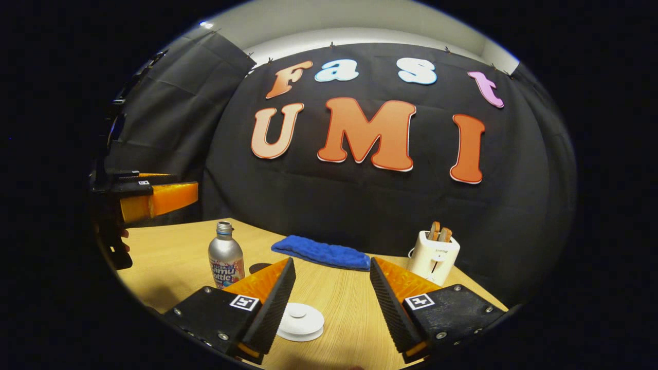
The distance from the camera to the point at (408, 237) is 56 cm.
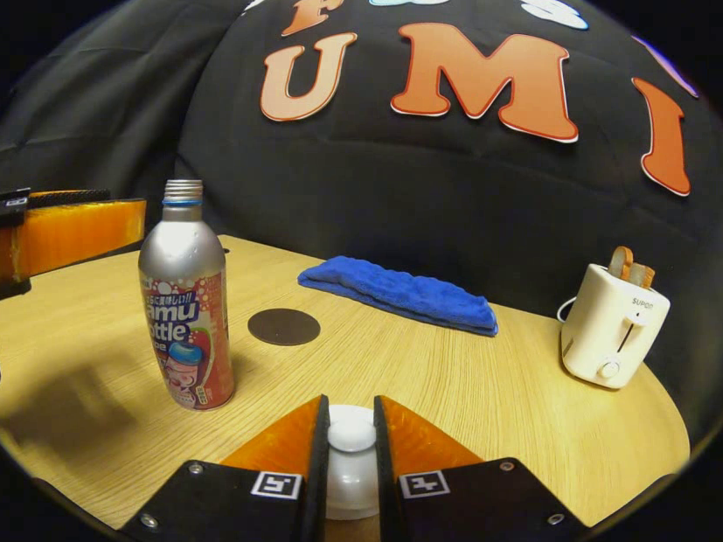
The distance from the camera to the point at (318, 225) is 67 cm.
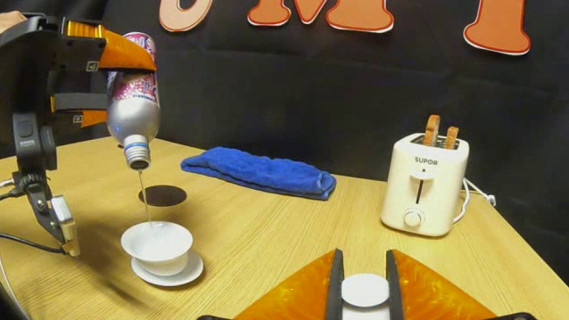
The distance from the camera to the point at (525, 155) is 46 cm.
